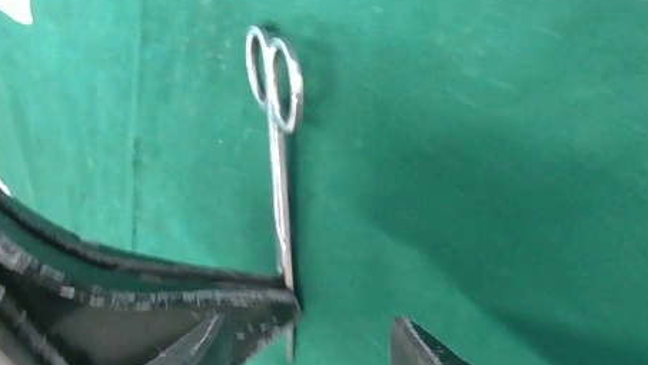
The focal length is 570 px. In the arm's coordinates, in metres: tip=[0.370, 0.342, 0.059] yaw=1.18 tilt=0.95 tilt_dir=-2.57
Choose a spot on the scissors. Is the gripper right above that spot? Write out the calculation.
Scissors: pixel (263, 46)
Spot straight below the gripper: (411, 286)
Gap right in the picture ≈ -0.066 m
Gap up in the picture ≈ 0.068 m
Picture right, in the arm's axes = (cos(yaw), sin(yaw)) = (cos(1.18), sin(1.18)) = (0.381, 0.925)
Picture up, in the arm's axes = (-sin(yaw), cos(yaw)) = (-0.925, 0.381)
Move = gap right × picture right + gap up × picture up = -0.066 × (0.381, 0.925) + 0.068 × (-0.925, 0.381) = (-0.088, -0.035) m
Target = tip + move = (0.370, 0.342) + (-0.088, -0.035) = (0.282, 0.307) m
Length of the move = √((-0.088)² + (-0.035)²) = 0.095 m
Lined up (within 0.02 m)? 0.095 ≥ 0.02, so no
